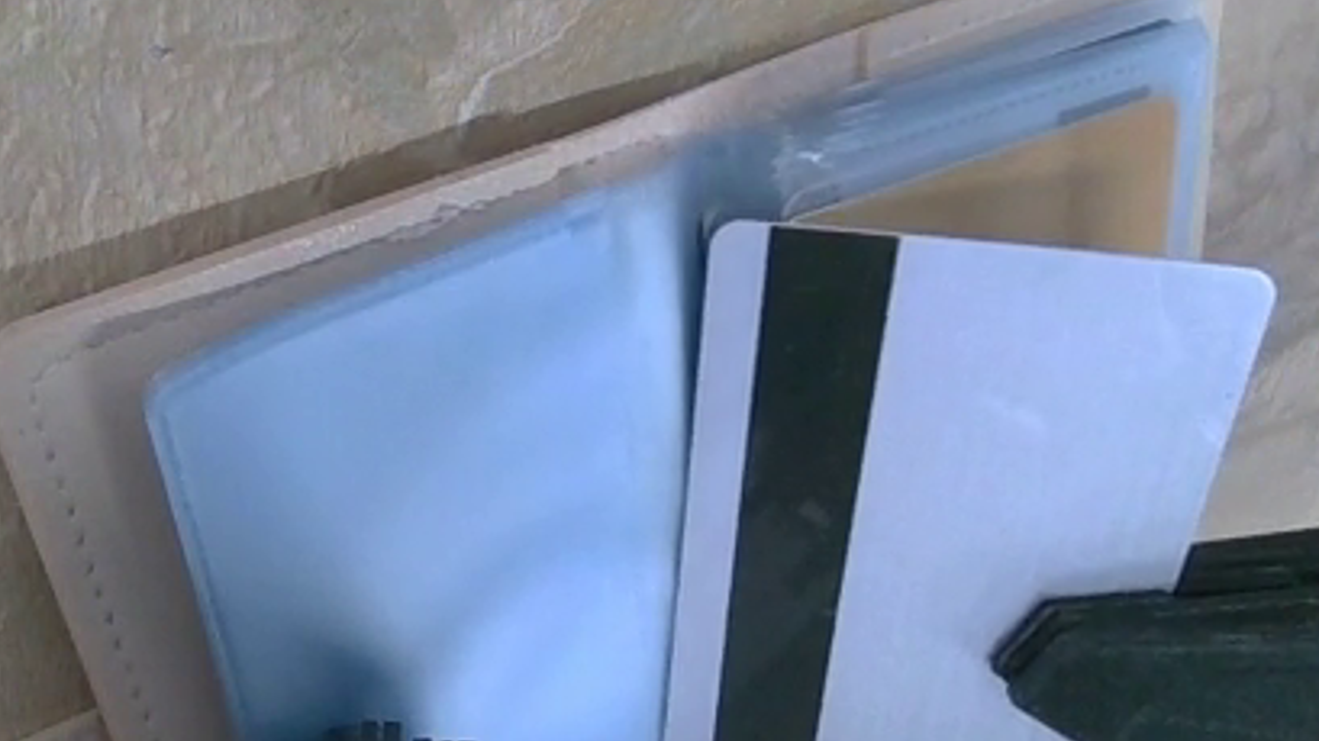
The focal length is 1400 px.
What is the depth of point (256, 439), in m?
0.128
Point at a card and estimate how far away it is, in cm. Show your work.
Pixel: (965, 394)
Opposite edges: (687, 518), (1175, 570)
Apparent span = √((1175 - 687)² + (570 - 518)²) = 491 px
Real span ≈ 5.5 cm
Depth = focal length × real span / apparent span = 1400 × 5.5 / 491 = 15.7 cm
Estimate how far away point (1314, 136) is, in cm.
21.0
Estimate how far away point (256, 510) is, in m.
0.131
